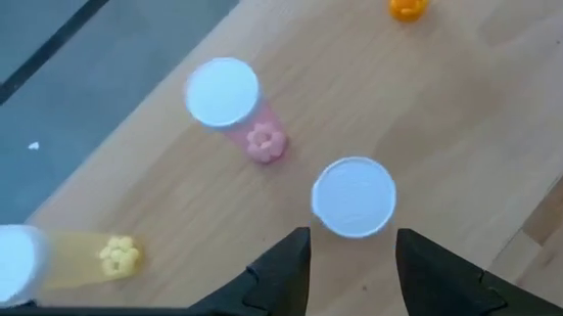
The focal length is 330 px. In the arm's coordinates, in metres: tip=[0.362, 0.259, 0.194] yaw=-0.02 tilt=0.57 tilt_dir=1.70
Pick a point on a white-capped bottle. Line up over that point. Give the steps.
White-capped bottle: at (354, 196)
Spot straight below the gripper: (359, 244)
Error right in the image ≈ -0.001 m
Error up in the image ≈ 0.015 m
Image right, in the arm's axes = (cos(yaw), sin(yaw)) = (cos(-0.02), sin(-0.02)) = (1.000, -0.020)
Image up, in the arm's axes = (-sin(yaw), cos(yaw)) = (0.020, 1.000)
Move = error right * image right + error up * image up = -0.001 * (1.000, -0.020) + 0.015 * (0.020, 1.000) = (-0.001, 0.015) m
Target = tip + move = (0.362, 0.259) + (-0.001, 0.015) = (0.361, 0.274) m
Distance to move = sqrt((-0.001)^2 + 0.015^2) = 0.015 m
Lined up before moving (within 0.02 m)? 0.015 < 0.02, so yes
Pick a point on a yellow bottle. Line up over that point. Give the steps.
Yellow bottle: at (61, 259)
Spot straight below the gripper: (359, 244)
Error right in the image ≈ -0.111 m
Error up in the image ≈ -0.005 m
Image right, in the arm's axes = (cos(yaw), sin(yaw)) = (cos(-0.02), sin(-0.02)) = (1.000, -0.020)
Image up, in the arm's axes = (-sin(yaw), cos(yaw)) = (0.020, 1.000)
Move = error right * image right + error up * image up = -0.111 * (1.000, -0.020) + (-0.005) * (0.020, 1.000) = (-0.111, -0.003) m
Target = tip + move = (0.362, 0.259) + (-0.111, -0.003) = (0.251, 0.256) m
Distance to move = sqrt((-0.111)^2 + (-0.003)^2) = 0.111 m
Lined up before moving (within 0.02 m)? 0.111 >= 0.02, so no
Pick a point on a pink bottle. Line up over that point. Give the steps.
Pink bottle: at (237, 107)
Spot straight below the gripper: (359, 244)
Error right in the image ≈ -0.041 m
Error up in the image ≈ 0.046 m
Image right, in the arm's axes = (cos(yaw), sin(yaw)) = (cos(-0.02), sin(-0.02)) = (1.000, -0.020)
Image up, in the arm's axes = (-sin(yaw), cos(yaw)) = (0.020, 1.000)
Move = error right * image right + error up * image up = -0.041 * (1.000, -0.020) + 0.046 * (0.020, 1.000) = (-0.040, 0.047) m
Target = tip + move = (0.362, 0.259) + (-0.040, 0.047) = (0.322, 0.306) m
Distance to move = sqrt((-0.040)^2 + 0.047^2) = 0.062 m
Lined up before moving (within 0.02 m)? 0.062 >= 0.02, so no
